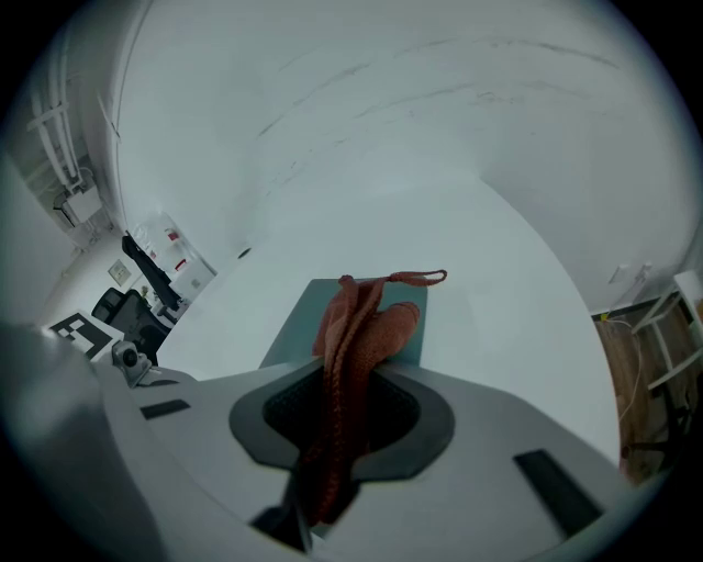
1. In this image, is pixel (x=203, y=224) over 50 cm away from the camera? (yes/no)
yes
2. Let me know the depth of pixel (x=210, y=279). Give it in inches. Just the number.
43.4
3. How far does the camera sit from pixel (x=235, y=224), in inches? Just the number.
26.1
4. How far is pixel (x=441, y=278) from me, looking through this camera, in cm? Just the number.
16.7
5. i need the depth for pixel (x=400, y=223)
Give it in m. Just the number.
0.278
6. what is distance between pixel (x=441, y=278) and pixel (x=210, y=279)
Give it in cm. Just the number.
153.8
